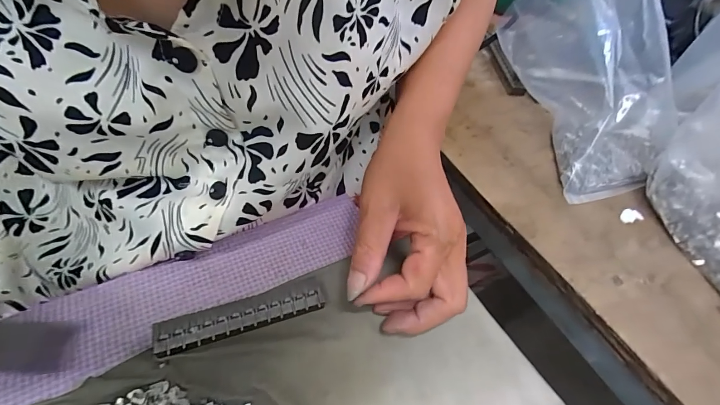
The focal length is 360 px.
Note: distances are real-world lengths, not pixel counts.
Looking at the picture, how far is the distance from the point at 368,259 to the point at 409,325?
0.048m

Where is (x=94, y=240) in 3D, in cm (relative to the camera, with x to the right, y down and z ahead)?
(-18.9, 2.7, 25.7)

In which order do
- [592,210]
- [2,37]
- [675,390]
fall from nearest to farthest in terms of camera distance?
[2,37] < [675,390] < [592,210]

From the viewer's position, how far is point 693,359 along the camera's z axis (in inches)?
8.80

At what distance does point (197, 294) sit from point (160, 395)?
61mm

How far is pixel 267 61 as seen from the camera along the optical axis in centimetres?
18.2

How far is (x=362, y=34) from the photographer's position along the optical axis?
0.202 m

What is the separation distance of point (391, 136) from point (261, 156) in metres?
0.084

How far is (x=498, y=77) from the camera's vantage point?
399 millimetres

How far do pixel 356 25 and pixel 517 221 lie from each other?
183 millimetres

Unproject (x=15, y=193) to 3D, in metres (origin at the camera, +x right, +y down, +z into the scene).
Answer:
(-0.265, -0.007, 0.278)

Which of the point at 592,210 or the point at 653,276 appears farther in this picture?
the point at 592,210

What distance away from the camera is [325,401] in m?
0.206

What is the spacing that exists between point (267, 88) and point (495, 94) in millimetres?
278

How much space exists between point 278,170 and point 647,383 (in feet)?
0.845

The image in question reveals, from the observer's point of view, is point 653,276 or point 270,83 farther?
point 653,276

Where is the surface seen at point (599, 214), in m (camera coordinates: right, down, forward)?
(0.189, 0.010, 0.286)

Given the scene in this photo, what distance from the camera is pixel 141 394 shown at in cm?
19.1

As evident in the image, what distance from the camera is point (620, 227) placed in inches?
11.24

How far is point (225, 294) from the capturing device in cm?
23.8

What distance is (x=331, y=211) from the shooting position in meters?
0.290

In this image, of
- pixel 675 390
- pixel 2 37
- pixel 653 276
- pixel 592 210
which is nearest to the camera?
pixel 2 37

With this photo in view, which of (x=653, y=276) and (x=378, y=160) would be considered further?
(x=653, y=276)
